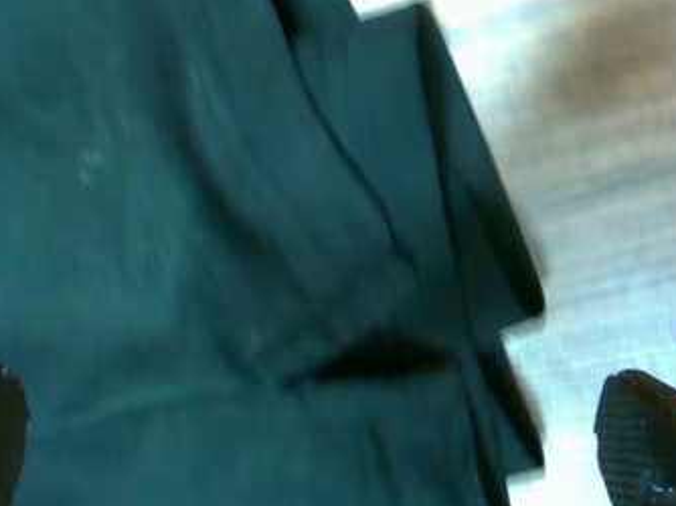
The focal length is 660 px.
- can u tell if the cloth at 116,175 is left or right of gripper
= left
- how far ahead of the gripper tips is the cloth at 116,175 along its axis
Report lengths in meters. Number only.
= 0.090
